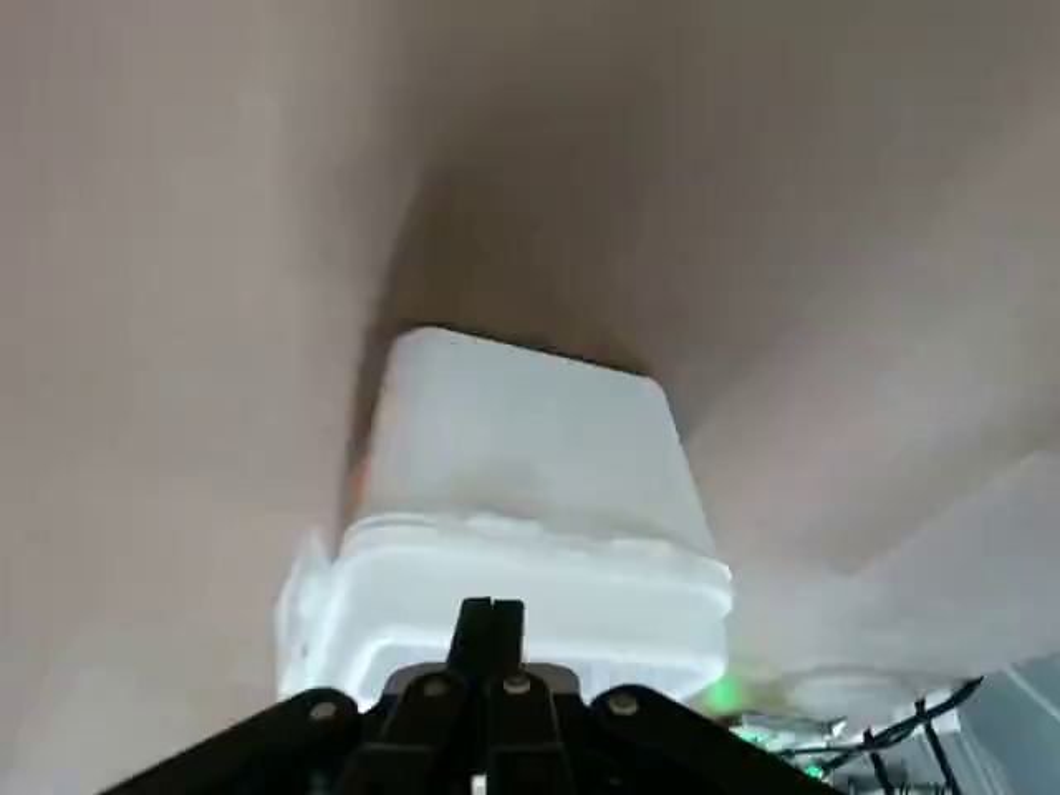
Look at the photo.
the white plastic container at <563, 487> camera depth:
236 millimetres
